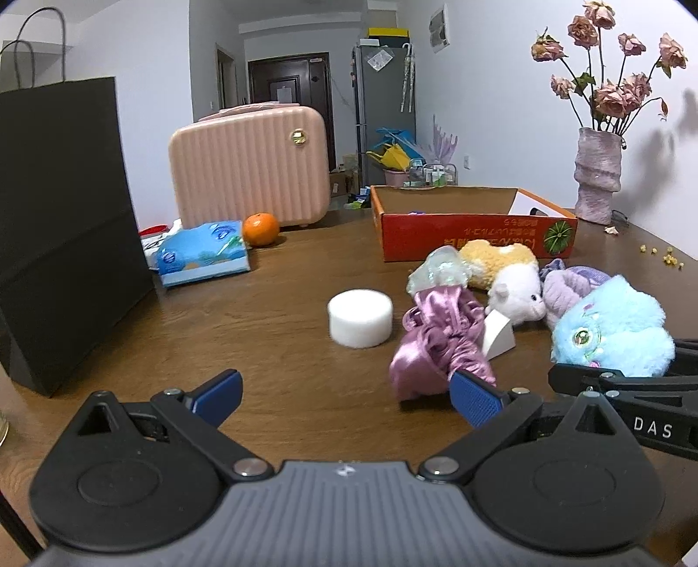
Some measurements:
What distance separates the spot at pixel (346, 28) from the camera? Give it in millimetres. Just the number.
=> 3606
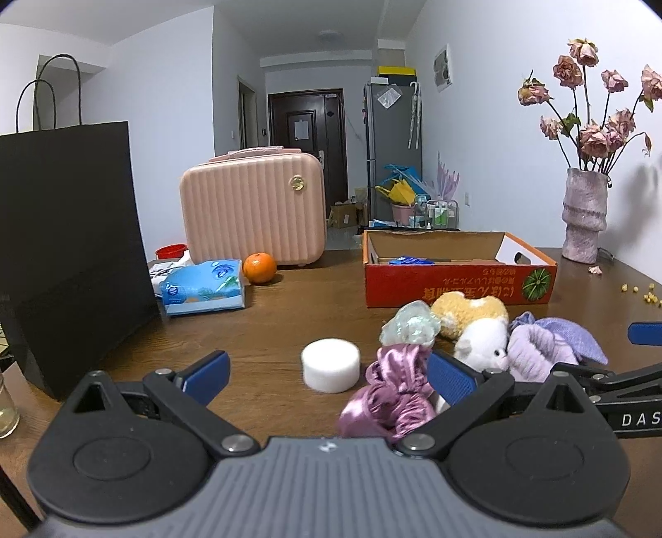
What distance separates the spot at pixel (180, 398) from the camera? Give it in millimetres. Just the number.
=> 76
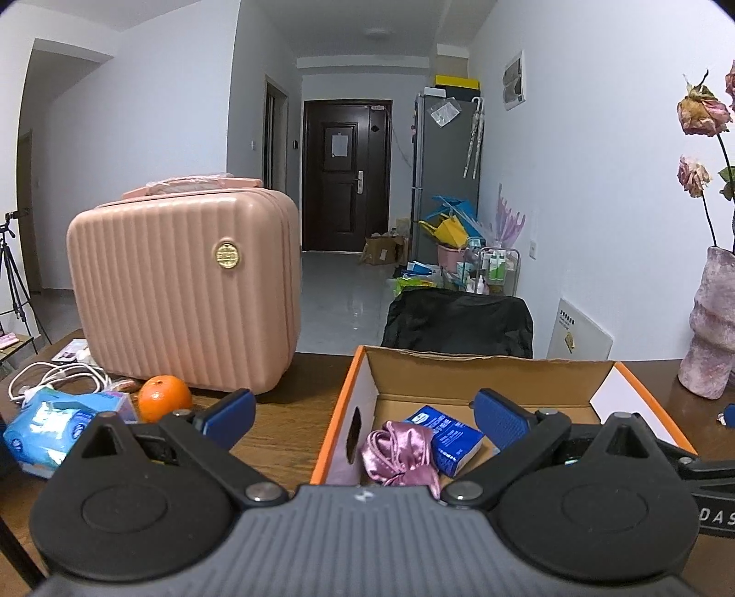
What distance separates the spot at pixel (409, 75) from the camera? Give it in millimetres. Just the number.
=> 3810
